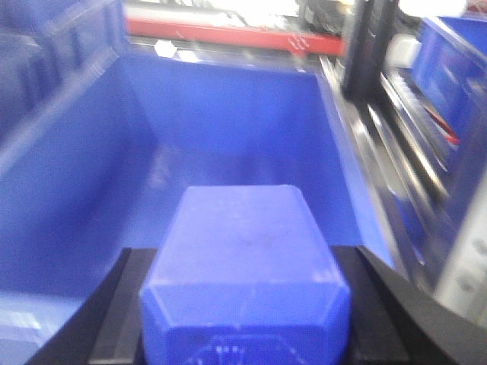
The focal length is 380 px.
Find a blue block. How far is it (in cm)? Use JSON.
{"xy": [246, 287], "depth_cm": 7.1}
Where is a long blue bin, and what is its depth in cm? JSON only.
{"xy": [135, 128], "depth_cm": 66.4}
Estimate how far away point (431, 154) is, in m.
0.73
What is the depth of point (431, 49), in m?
0.93
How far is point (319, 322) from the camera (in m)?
0.07
